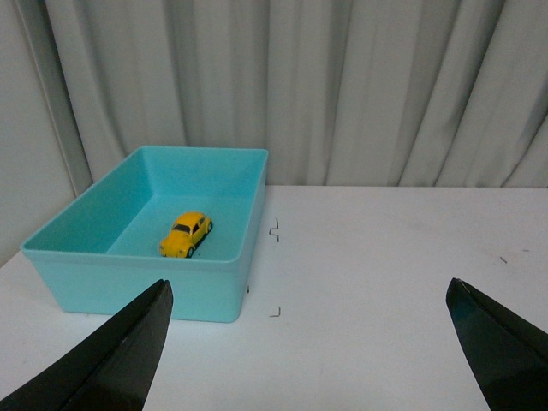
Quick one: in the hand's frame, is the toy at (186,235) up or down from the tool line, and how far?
Down: 0.194 m
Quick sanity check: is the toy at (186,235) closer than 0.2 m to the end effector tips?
No
